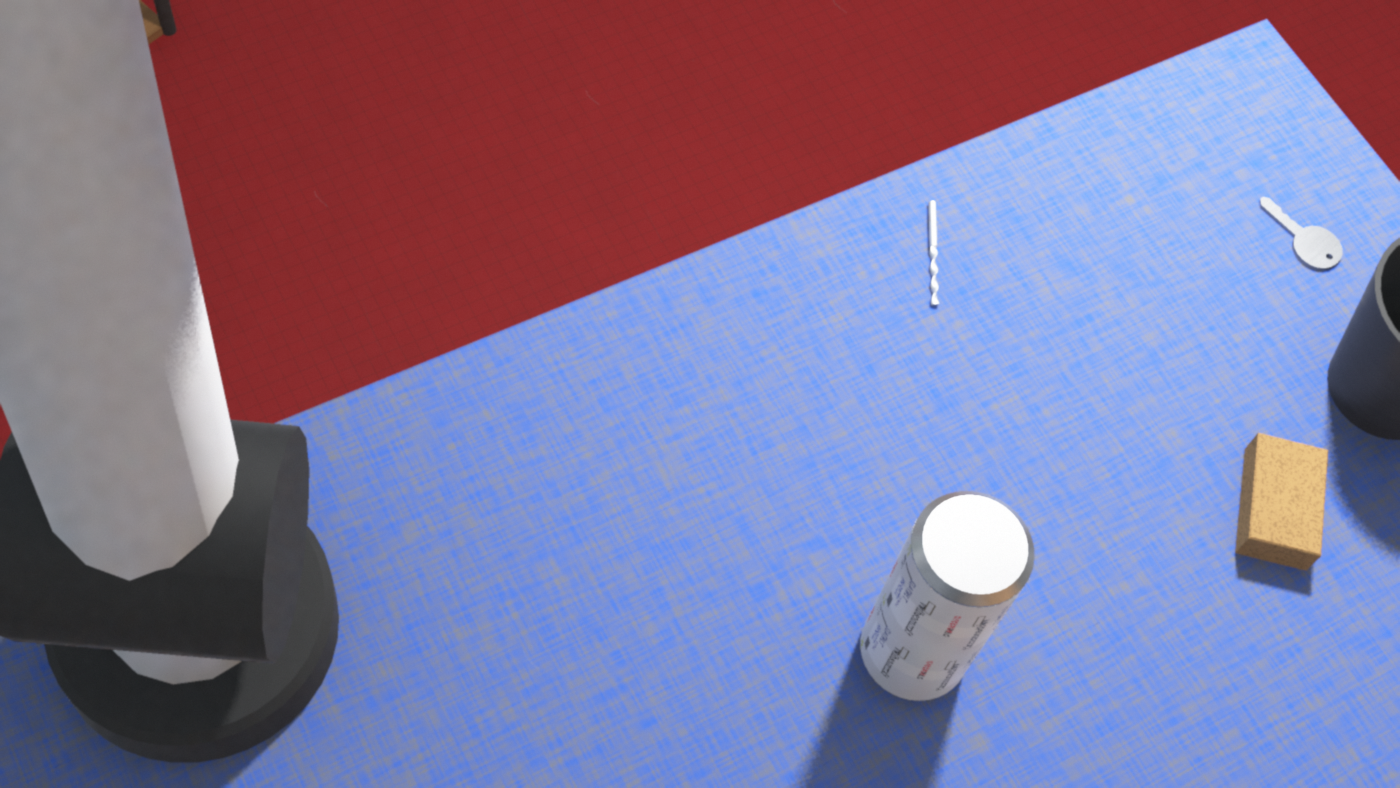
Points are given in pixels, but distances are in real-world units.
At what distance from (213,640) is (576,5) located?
1353mm

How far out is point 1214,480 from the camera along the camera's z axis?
3.064 ft

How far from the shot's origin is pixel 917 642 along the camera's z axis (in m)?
0.797

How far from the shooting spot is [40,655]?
0.833 m

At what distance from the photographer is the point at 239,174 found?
181.9 centimetres

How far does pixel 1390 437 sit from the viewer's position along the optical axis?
3.124 ft

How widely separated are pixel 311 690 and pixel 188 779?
0.067 m

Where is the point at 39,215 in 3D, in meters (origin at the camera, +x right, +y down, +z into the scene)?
(-0.190, -0.051, 0.516)

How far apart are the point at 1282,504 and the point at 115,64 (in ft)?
2.074

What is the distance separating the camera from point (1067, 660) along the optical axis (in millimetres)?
880

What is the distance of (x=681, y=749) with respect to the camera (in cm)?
84.1

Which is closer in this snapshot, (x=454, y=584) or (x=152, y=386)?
(x=152, y=386)

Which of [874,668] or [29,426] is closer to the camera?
[29,426]

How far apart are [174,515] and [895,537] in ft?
1.233

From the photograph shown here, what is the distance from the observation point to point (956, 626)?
76.9 cm

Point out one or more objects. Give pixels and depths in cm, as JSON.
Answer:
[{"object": "can", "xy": [946, 594], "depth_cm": 74.8}, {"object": "box", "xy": [1282, 502], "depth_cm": 90.8}]

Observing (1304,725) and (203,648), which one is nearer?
(203,648)

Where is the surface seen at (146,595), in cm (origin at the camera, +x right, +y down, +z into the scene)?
(-21.6, 7.9, 70.0)
